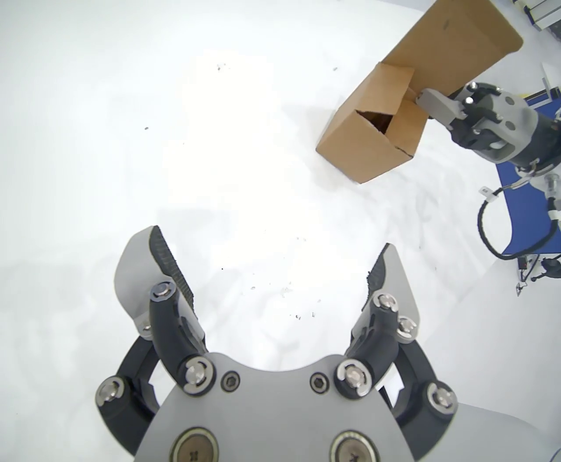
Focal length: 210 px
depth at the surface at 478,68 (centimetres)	17
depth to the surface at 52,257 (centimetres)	16
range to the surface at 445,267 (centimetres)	36
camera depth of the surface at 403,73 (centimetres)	20
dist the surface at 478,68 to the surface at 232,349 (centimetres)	36
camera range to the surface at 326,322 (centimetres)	26
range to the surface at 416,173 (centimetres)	35
